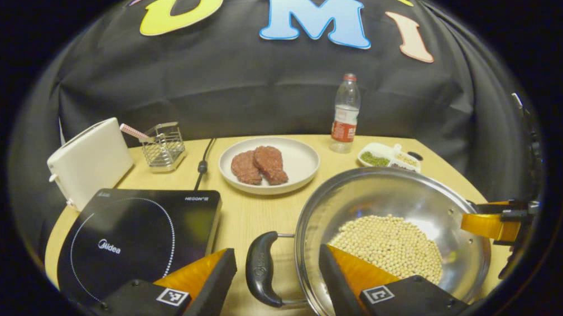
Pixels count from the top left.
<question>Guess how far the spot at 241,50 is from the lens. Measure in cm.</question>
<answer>43.1 cm</answer>
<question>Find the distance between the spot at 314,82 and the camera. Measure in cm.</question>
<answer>49.9 cm</answer>
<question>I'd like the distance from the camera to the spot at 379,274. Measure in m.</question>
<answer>0.079 m</answer>
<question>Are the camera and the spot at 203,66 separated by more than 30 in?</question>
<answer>no</answer>
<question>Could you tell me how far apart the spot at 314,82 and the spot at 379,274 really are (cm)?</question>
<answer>54.8 cm</answer>
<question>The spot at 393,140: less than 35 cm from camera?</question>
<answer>no</answer>
